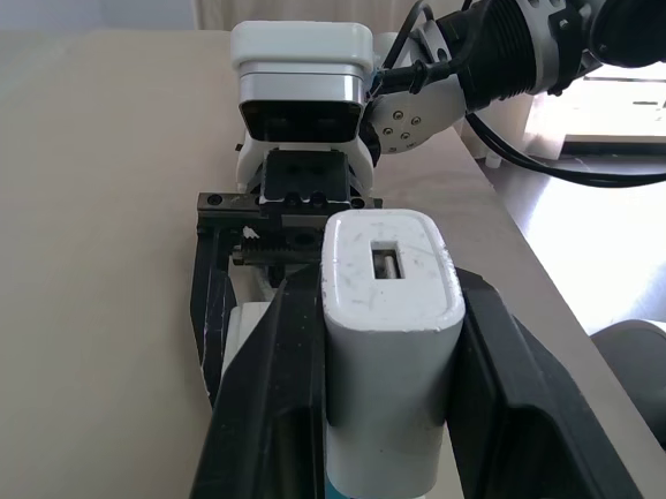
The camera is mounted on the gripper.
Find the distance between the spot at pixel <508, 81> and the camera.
About 9.7 inches.

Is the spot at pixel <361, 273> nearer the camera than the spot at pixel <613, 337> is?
Yep

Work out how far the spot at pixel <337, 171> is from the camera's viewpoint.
Depth: 7.4 inches.

